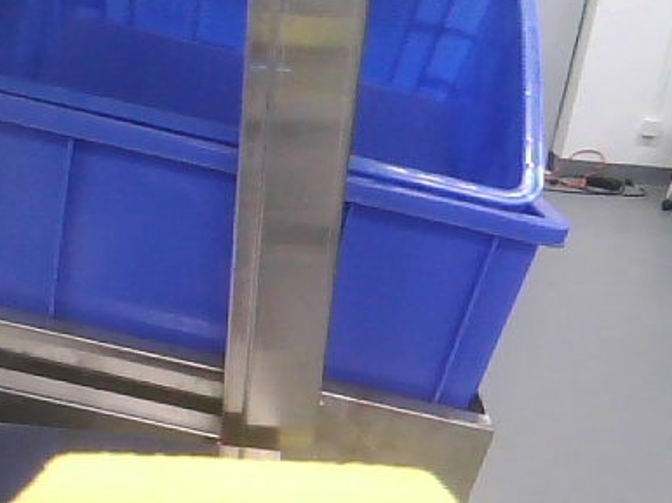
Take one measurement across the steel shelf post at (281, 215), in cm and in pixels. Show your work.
True span: about 6.2 cm
Endpoints: (235, 212), (341, 219)
Span in the image = sqrt((341 - 235)^2 + (219 - 212)^2) = 106 px
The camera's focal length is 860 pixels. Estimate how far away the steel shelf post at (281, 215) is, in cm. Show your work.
Depth = focal length * true span / span in the image = 860 * 6.2 / 106 = 50.3 cm
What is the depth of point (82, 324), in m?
0.615
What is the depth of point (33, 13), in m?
0.730
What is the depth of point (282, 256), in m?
0.510
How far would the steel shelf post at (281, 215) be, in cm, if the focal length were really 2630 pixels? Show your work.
Depth = focal length * true span / span in the image = 2630 * 6.2 / 106 = 153.8 cm
